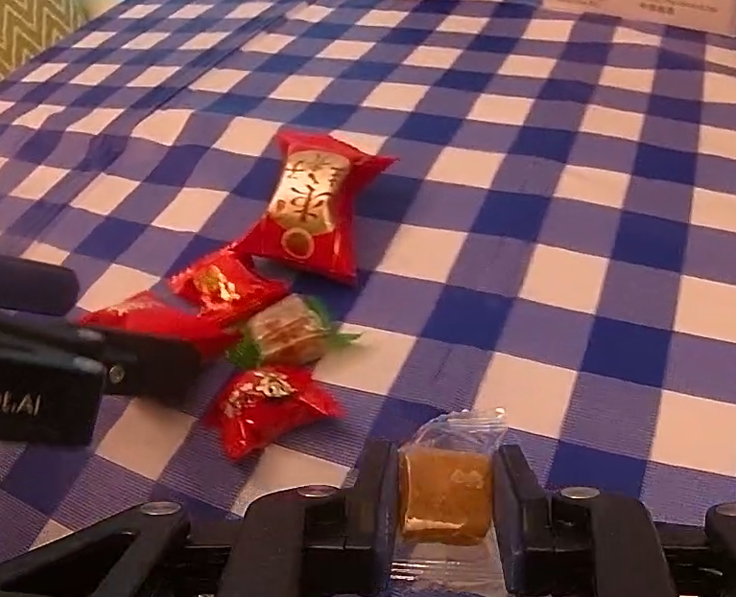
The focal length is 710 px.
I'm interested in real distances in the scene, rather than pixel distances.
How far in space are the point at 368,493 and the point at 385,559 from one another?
0.017 metres

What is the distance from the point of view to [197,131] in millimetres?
360

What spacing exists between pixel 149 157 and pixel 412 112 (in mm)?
136

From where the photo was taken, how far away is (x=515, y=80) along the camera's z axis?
363 millimetres

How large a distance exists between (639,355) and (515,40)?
251 mm

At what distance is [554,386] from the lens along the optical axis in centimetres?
22.0

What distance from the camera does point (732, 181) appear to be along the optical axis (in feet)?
0.913

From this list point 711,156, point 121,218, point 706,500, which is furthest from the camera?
point 121,218

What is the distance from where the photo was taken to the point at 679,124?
1.034 feet

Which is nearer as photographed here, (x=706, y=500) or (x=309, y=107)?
(x=706, y=500)

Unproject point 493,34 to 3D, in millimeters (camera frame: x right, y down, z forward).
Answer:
(75, -162, 415)

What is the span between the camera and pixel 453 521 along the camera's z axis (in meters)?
0.121

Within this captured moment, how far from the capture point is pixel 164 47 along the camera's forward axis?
46.4 cm

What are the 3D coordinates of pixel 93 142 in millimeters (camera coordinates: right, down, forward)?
(-154, -86, 374)

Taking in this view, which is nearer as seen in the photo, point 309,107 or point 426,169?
point 426,169

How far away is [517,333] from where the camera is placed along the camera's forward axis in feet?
0.779

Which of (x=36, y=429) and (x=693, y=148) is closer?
(x=36, y=429)

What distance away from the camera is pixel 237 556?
7.9 cm

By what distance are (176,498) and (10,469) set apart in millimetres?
68

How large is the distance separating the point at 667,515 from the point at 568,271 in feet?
0.338

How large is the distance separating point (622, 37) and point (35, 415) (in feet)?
1.246

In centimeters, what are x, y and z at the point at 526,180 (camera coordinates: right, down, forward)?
(6.6, -5.0, 29.6)

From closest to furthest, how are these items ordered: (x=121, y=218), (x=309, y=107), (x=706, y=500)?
(x=706, y=500), (x=121, y=218), (x=309, y=107)
